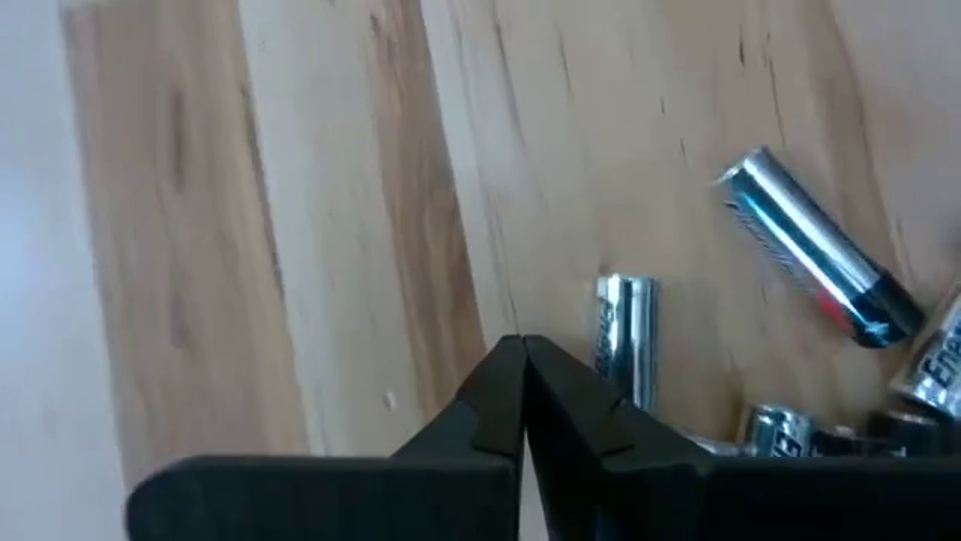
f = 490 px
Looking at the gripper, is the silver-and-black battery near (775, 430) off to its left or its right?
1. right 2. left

1. right

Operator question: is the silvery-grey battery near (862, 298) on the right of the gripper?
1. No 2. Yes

2. Yes

